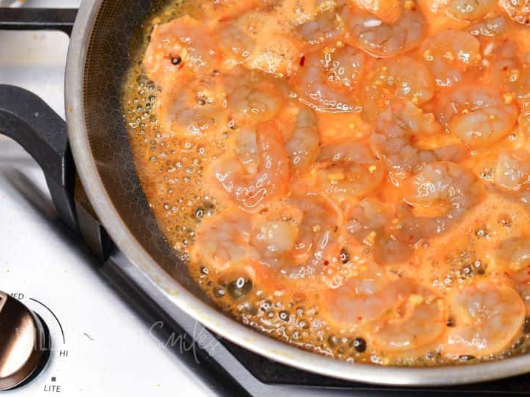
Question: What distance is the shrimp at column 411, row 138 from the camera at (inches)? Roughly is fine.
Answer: 21in

